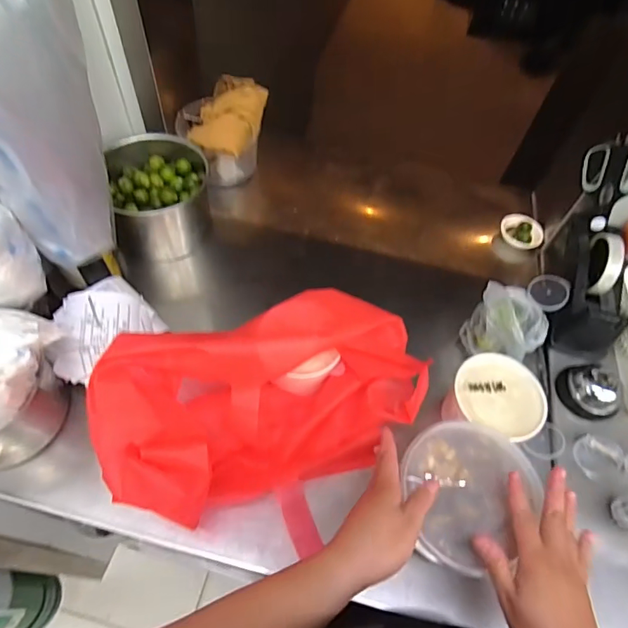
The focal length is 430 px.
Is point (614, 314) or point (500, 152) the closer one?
point (614, 314)

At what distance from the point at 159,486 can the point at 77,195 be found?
31.3 centimetres

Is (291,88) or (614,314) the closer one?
(614,314)

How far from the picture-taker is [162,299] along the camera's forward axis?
2.596ft

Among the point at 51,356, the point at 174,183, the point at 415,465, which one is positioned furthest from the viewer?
the point at 174,183

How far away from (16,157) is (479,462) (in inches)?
21.67

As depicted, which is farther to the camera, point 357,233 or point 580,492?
point 357,233

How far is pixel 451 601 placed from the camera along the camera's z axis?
0.47m

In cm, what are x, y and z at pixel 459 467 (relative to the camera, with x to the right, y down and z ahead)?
(15.8, 16.7, 47.1)

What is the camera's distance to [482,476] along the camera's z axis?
47.3cm

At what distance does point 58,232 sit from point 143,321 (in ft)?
0.50

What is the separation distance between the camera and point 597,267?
24.22 inches

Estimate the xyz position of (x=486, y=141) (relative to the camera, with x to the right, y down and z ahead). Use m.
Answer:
(0.694, -0.691, 1.740)

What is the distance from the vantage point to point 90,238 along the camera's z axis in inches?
20.44

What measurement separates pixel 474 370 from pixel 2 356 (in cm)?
51.2

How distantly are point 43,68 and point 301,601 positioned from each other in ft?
1.56

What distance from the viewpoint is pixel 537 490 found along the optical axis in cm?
45.4

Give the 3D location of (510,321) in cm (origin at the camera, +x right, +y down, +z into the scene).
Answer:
(24.9, 0.9, 54.7)

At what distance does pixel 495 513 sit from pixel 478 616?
0.13 metres

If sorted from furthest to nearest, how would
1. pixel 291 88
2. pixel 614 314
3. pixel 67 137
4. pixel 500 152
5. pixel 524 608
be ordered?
pixel 291 88 → pixel 500 152 → pixel 614 314 → pixel 67 137 → pixel 524 608

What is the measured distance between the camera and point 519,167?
1.36 metres

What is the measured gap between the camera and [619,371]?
2.023 ft

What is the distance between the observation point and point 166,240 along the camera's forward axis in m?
0.69
